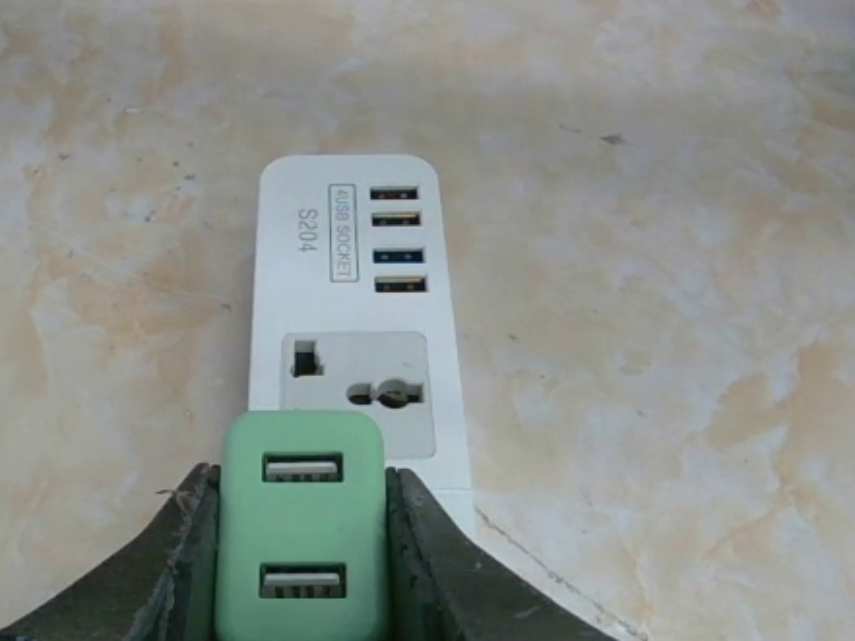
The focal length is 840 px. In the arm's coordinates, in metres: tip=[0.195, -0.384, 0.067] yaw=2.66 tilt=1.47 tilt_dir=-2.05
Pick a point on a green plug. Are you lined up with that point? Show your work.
Green plug: pixel (301, 595)
Where the gripper would land if lowered straight down: (306, 490)
Offset right in the picture ≈ 0.000 m
Offset up in the picture ≈ -0.027 m
Picture right, in the arm's axes = (cos(yaw), sin(yaw)) = (cos(2.66), sin(2.66)) = (-0.886, 0.463)
Picture up, in the arm's axes = (-sin(yaw), cos(yaw)) = (-0.463, -0.886)
Move = offset right * picture right + offset up * picture up = 0.000 * (-0.886, 0.463) + (-0.027) * (-0.463, -0.886) = (0.013, 0.024) m
Goal = tip + move = (0.195, -0.384) + (0.013, 0.024) = (0.208, -0.360) m
Length of the move = sqrt(0.013^2 + 0.024^2) = 0.027 m
Lined up (within 0.02 m)? 0.027 >= 0.02, so no
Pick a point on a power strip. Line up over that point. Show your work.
Power strip: pixel (351, 285)
Where the gripper would land if lowered straight down: (306, 490)
Offset right in the picture ≈ 0.010 m
Offset up in the picture ≈ 0.068 m
Picture right, in the arm's axes = (cos(yaw), sin(yaw)) = (cos(2.66), sin(2.66)) = (-0.886, 0.463)
Picture up, in the arm's axes = (-sin(yaw), cos(yaw)) = (-0.463, -0.886)
Move = offset right * picture right + offset up * picture up = 0.010 * (-0.886, 0.463) + 0.068 * (-0.463, -0.886) = (-0.040, -0.056) m
Goal = tip + move = (0.195, -0.384) + (-0.040, -0.056) = (0.155, -0.440) m
Length of the move = sqrt((-0.040)^2 + (-0.056)^2) = 0.069 m
Lined up already (within 0.02 m)? 0.069 >= 0.02, so no
